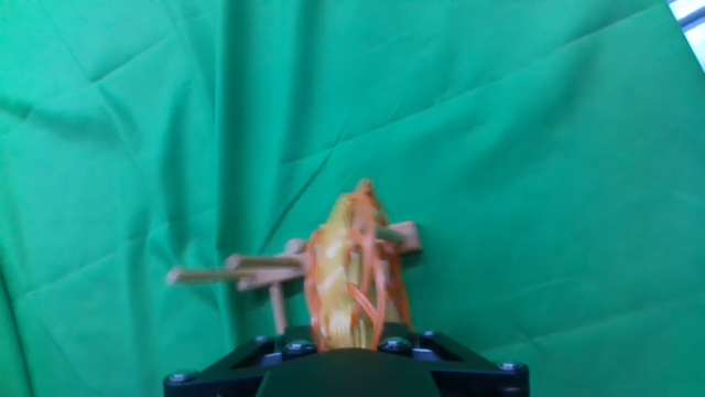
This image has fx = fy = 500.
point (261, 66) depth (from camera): 45.1 centimeters
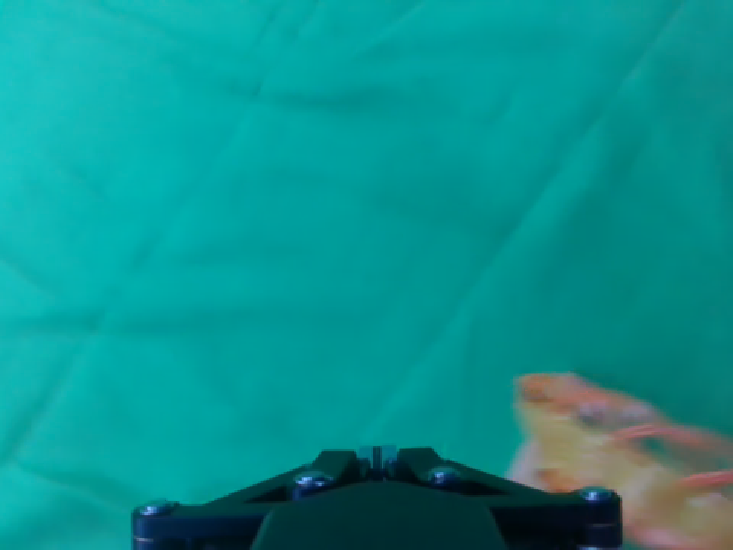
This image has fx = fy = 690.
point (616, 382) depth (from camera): 39.8 centimeters
